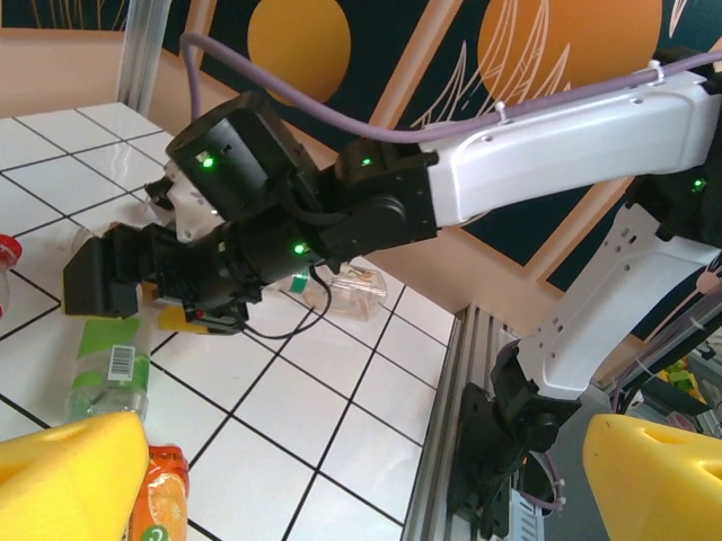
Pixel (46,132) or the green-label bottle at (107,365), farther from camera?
pixel (46,132)
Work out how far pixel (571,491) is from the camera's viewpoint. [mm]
~564 mm
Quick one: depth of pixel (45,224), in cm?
~50.2 cm
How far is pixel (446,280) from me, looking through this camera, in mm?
~809 mm
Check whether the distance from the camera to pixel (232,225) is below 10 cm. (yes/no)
no
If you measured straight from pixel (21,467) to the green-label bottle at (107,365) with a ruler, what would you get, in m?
~0.319 m
